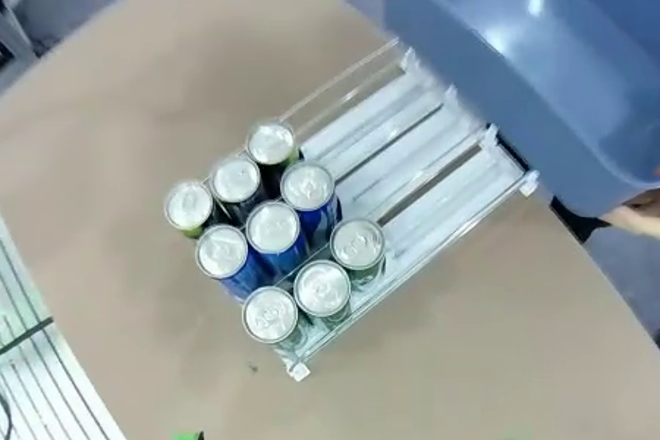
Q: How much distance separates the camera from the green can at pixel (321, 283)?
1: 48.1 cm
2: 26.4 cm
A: 1
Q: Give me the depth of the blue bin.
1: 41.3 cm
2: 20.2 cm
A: 1
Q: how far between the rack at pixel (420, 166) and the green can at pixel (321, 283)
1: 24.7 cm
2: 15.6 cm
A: 1
